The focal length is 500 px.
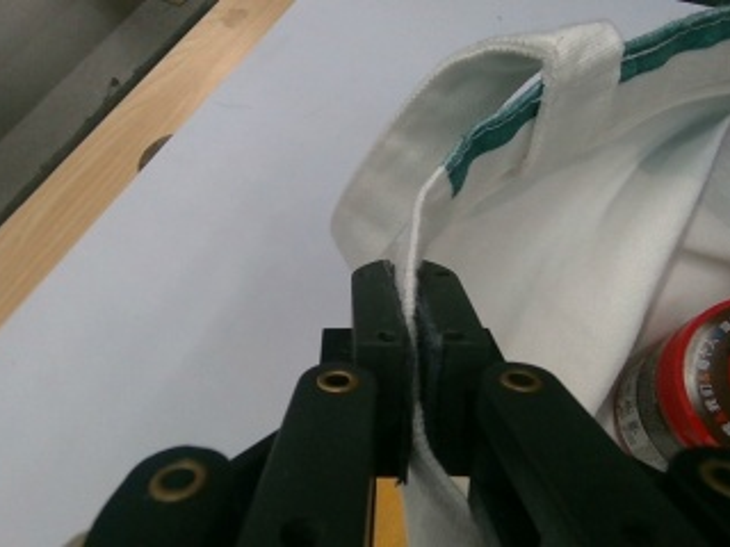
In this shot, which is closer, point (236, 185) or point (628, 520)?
point (628, 520)

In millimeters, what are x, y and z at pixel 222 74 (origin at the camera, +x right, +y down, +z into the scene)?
(-117, -164, 399)

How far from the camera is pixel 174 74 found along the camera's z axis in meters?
0.409

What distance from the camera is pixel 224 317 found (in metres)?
0.281

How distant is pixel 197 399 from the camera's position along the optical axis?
0.863 feet

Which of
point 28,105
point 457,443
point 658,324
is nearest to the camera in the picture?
point 457,443

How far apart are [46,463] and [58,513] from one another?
0.092 ft

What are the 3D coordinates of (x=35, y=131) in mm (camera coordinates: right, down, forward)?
(-876, -379, 1270)

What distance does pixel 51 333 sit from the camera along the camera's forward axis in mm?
295

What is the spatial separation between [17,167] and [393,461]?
1.480m

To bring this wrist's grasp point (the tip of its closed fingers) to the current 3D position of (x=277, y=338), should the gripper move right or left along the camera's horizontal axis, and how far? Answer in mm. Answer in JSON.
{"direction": "left", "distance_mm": 55}

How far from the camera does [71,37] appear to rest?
1419mm

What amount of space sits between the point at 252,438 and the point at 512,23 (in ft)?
1.041

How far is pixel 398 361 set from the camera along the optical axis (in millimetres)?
80

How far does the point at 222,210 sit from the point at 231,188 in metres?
0.018

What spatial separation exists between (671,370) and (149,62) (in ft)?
4.820

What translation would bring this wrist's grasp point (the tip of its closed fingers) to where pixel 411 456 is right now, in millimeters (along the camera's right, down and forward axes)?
(1, 25, -29)

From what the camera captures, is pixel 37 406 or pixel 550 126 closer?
pixel 550 126

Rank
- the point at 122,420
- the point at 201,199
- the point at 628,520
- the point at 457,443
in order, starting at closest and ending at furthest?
1. the point at 628,520
2. the point at 457,443
3. the point at 122,420
4. the point at 201,199

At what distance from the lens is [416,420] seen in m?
0.084

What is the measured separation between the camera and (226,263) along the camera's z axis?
29.7 cm

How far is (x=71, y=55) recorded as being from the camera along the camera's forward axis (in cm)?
138.4

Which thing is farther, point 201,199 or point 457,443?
point 201,199

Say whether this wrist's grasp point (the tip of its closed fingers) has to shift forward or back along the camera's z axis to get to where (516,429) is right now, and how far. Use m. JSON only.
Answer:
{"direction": "back", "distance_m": 0.050}

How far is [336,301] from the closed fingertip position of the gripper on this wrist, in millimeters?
164

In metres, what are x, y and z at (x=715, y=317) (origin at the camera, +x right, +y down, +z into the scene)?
(0.118, 0.015, 0.170)

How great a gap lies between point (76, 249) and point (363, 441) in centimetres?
32.5
